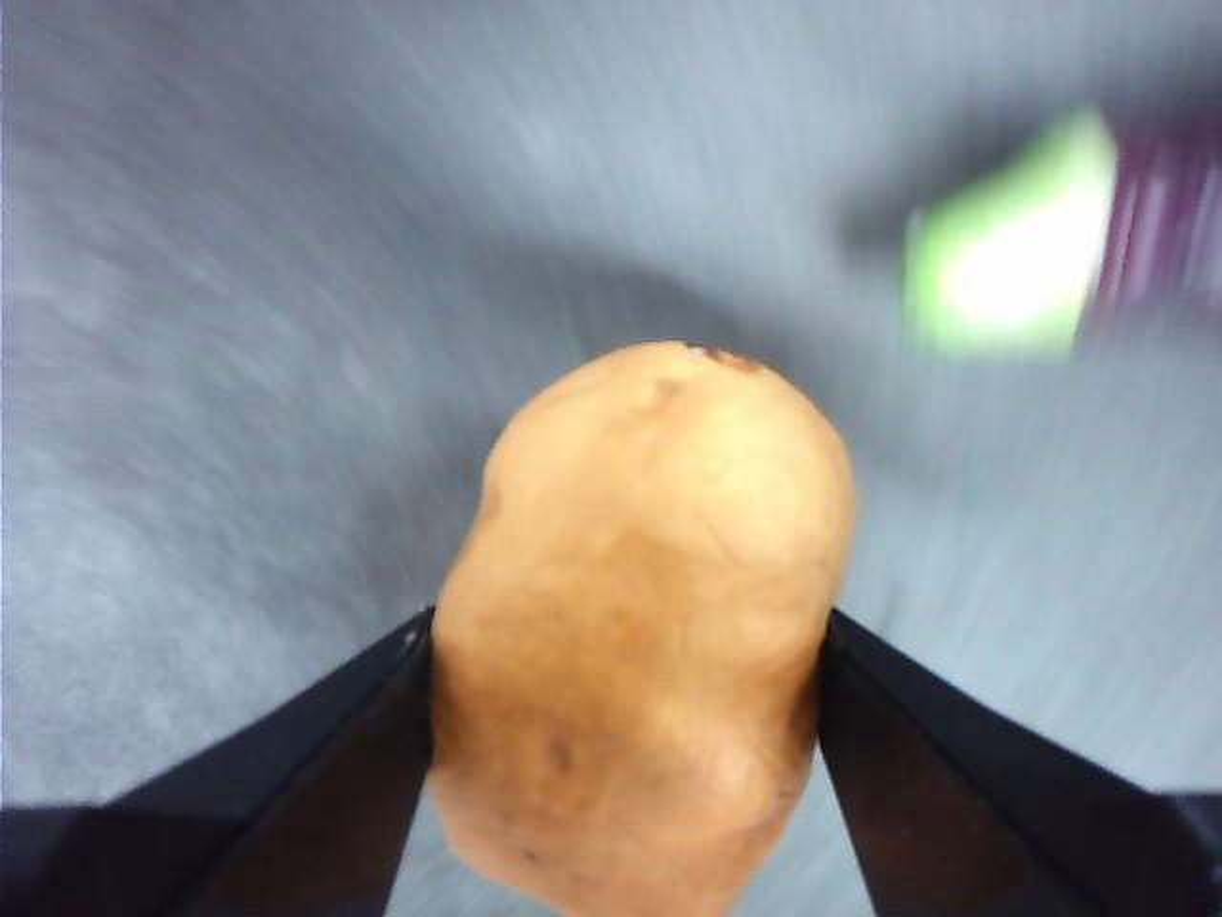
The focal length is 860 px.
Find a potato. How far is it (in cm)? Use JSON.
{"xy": [648, 619], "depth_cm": 10.4}
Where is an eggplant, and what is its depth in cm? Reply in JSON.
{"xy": [1032, 237], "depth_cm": 13.7}
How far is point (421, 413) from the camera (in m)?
0.184
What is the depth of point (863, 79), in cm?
16.2
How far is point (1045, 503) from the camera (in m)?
0.170
